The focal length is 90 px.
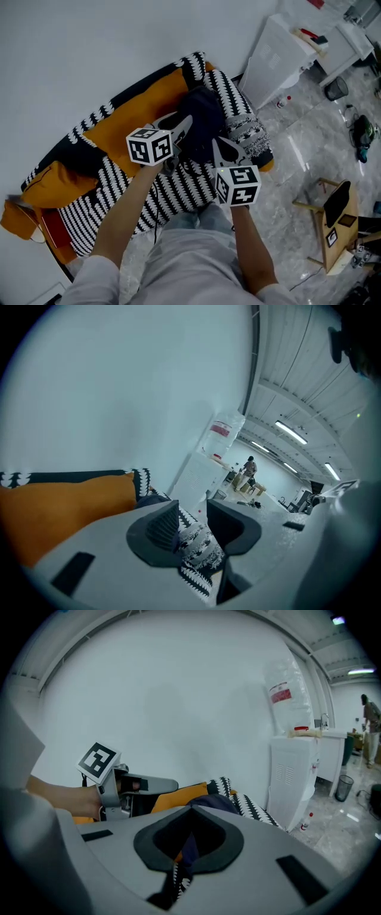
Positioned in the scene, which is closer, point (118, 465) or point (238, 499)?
point (118, 465)

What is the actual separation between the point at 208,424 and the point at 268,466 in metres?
6.018

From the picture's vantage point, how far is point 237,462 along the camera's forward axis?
526.0cm

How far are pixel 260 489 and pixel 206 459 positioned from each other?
19.584ft

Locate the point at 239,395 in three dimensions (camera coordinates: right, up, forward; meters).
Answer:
(0.872, 1.137, 1.349)

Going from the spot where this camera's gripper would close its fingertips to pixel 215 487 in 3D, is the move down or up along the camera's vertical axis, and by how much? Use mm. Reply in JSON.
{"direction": "down", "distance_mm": 589}

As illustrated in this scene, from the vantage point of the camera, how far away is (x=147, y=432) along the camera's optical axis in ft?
1.252

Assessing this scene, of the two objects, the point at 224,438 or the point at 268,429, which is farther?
the point at 268,429

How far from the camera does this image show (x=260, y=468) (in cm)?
481.8

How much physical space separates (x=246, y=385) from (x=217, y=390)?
1685mm

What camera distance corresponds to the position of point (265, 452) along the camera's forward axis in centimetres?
467.4

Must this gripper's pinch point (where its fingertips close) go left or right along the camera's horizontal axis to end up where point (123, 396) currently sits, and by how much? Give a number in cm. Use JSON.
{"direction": "left", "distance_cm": 22.8}

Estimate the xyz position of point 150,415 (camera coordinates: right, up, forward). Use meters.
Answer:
(-0.176, 0.176, 0.347)

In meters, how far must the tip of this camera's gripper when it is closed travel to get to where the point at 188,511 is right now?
0.883

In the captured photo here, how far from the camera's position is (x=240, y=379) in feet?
3.337

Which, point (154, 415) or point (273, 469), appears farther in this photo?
point (273, 469)

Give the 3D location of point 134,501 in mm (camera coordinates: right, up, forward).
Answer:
(-207, -160, 276)

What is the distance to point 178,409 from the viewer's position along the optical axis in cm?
46.0

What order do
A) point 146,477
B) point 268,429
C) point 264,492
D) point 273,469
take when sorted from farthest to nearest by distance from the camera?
point 273,469 → point 264,492 → point 268,429 → point 146,477

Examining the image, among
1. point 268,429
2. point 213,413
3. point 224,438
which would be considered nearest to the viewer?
point 224,438

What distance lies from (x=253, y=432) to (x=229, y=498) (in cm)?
373.7

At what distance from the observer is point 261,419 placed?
2.857 metres

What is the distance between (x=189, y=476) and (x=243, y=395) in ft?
7.035

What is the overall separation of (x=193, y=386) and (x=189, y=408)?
0.442 ft

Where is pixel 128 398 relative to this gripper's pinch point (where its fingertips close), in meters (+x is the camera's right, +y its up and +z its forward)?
(-0.221, 0.250, 0.125)

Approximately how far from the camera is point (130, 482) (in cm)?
29.1

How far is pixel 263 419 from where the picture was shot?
2.783 meters
